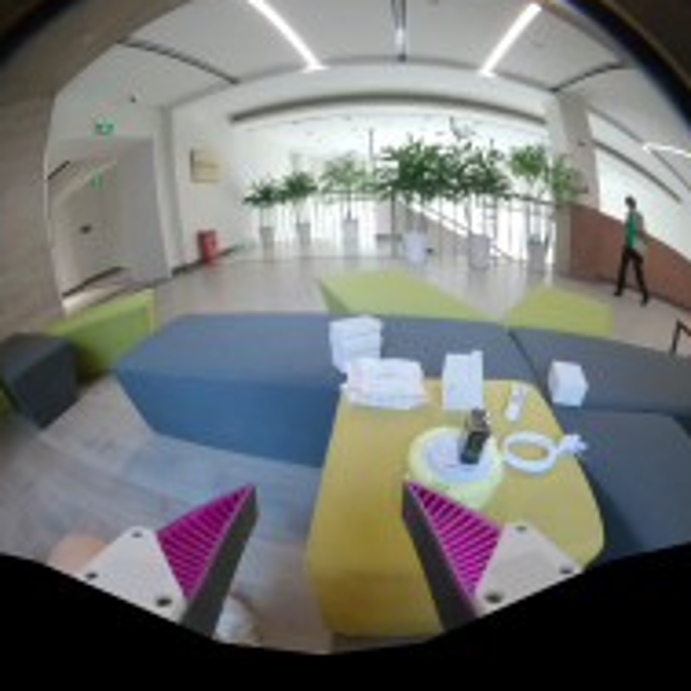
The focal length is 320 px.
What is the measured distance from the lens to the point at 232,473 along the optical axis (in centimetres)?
91.5

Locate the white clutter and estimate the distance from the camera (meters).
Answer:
(462,382), 0.504 meters

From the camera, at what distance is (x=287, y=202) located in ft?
18.989

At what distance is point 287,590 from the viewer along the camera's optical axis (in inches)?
21.93

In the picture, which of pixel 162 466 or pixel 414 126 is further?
pixel 414 126

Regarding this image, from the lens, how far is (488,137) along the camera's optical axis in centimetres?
494.7

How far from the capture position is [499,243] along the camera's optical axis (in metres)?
4.645

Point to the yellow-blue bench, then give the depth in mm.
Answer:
(224, 378), 787 mm

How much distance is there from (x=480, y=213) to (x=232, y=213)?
14.579 feet

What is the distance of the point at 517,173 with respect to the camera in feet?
11.198

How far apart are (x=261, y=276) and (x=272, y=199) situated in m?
2.977

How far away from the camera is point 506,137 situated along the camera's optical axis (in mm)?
4803

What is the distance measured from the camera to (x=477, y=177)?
137.80 inches

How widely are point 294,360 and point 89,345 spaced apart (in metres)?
1.458

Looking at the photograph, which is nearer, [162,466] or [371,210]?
[162,466]

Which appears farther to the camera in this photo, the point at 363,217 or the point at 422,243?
the point at 363,217

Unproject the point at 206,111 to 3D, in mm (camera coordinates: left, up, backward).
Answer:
(2444, 4434, -4272)

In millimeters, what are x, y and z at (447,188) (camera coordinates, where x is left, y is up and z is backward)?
(-1349, 2044, -3636)

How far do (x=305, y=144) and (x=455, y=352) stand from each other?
760.6cm
